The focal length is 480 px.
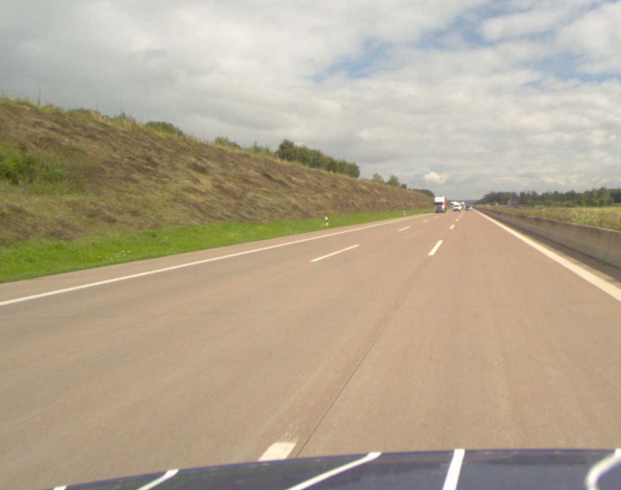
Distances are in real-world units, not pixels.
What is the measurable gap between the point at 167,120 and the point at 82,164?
115 feet

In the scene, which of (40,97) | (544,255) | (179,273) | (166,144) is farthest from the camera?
(166,144)

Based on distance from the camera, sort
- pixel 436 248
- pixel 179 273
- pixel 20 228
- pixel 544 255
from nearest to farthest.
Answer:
1. pixel 544 255
2. pixel 179 273
3. pixel 436 248
4. pixel 20 228

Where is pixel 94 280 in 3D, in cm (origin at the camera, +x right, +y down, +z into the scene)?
(-527, 86, 1518)

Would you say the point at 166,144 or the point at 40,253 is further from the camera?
the point at 166,144

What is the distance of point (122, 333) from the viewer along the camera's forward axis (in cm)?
815

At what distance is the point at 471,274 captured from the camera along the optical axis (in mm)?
10938

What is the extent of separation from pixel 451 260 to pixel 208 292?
6570 millimetres

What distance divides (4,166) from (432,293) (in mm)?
21796

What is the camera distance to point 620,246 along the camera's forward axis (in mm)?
9540

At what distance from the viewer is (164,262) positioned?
1924 centimetres

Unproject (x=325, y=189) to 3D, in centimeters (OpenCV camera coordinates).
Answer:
(306, -825, 7352)

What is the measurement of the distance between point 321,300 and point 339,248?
455 inches

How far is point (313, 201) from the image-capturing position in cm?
6020

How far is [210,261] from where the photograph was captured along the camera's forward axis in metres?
18.6

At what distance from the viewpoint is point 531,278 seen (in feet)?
31.7

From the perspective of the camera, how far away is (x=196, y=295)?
11129mm

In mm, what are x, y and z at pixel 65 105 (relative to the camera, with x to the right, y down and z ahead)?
(-15875, -9914, 39710)

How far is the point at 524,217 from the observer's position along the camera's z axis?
92.6 ft

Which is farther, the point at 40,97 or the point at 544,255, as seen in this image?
the point at 40,97

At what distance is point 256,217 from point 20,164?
58.4ft

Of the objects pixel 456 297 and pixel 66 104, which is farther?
pixel 66 104

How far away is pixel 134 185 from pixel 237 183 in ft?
50.2
